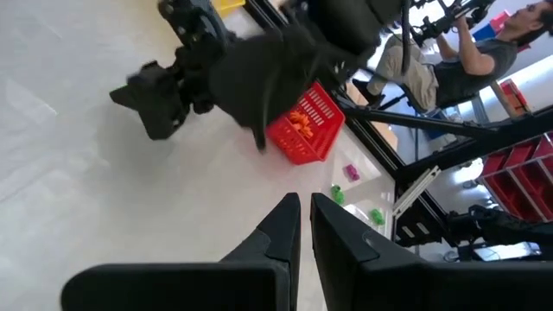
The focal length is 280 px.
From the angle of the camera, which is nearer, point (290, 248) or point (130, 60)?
point (290, 248)

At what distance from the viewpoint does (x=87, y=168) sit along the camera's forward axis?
0.872 feet

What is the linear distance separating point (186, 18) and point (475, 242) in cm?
90.3

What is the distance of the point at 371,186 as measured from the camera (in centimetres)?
62.4

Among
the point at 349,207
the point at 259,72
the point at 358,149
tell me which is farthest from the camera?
the point at 358,149

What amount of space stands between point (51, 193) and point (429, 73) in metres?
2.13

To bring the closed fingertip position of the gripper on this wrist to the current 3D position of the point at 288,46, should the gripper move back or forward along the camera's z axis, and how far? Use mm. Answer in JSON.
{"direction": "forward", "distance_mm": 98}

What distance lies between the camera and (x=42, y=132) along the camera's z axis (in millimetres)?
252

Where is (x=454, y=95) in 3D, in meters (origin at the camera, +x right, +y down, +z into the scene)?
(1.155, -0.412, 1.834)

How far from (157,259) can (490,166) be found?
4278 mm

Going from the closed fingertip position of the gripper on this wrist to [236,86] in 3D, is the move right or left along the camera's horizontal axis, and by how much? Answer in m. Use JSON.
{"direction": "left", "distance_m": 0.044}

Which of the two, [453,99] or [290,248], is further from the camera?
[453,99]

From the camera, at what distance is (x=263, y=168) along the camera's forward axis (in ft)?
1.40

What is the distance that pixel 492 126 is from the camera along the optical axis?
0.53 m

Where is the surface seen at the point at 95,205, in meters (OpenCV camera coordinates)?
(-0.172, 0.044, 0.260)

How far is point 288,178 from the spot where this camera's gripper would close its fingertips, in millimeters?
348

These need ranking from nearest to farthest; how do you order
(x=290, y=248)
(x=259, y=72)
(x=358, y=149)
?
1. (x=290, y=248)
2. (x=259, y=72)
3. (x=358, y=149)

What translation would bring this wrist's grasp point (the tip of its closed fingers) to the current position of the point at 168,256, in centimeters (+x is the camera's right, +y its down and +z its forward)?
(-12.3, 8.1, 17.4)

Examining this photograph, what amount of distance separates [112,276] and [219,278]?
0.01 metres

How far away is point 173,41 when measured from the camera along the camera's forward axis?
0.40m

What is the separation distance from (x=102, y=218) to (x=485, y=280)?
298 millimetres

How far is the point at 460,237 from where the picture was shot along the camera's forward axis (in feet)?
2.55

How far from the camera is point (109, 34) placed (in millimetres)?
336

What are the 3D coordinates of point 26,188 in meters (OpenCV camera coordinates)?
(-0.209, 0.026, 0.229)

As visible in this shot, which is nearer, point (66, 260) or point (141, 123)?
point (66, 260)

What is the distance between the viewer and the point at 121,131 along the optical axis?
0.991 ft

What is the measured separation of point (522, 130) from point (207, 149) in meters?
0.56
